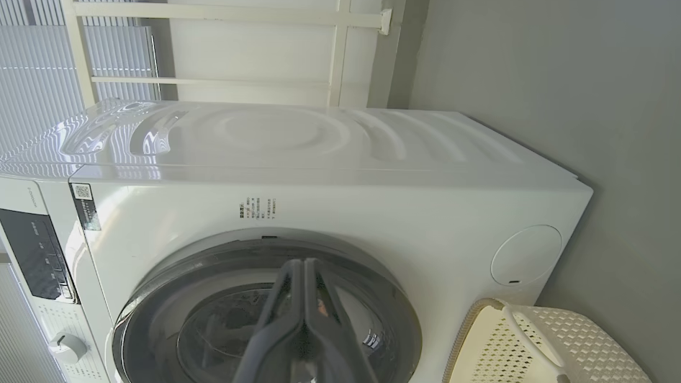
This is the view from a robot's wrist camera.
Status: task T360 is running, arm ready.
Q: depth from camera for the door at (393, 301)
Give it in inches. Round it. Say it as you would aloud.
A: Seventeen inches.
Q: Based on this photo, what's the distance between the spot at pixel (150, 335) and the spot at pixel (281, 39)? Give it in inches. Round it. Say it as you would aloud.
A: Thirty-four inches.
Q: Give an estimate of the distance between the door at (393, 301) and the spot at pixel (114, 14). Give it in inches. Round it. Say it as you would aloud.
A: Thirty-nine inches.
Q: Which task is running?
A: Task T360
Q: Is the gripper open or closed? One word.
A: Closed
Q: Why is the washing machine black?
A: The washing machine is actually white, though its round door is dark.
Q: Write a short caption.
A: A robot gripper in front of a white front-loading washing machine, seen sideways.
